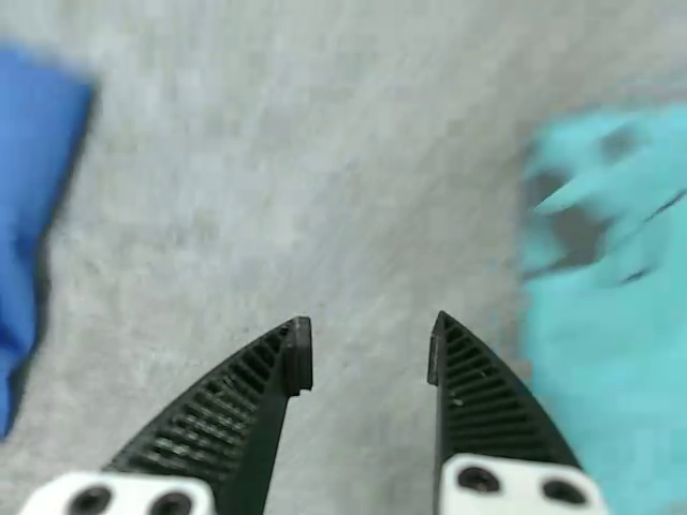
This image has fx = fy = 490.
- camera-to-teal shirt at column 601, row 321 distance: 16.7 centimeters
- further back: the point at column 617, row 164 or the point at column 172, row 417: The point at column 617, row 164
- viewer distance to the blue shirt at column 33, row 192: 15.6 centimeters
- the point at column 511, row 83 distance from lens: 17.2 centimeters
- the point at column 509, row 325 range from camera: 18.4 centimeters
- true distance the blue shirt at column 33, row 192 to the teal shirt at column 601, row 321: 19.2 centimeters
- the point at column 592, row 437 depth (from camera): 17.0 centimeters
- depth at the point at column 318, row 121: 16.9 centimeters
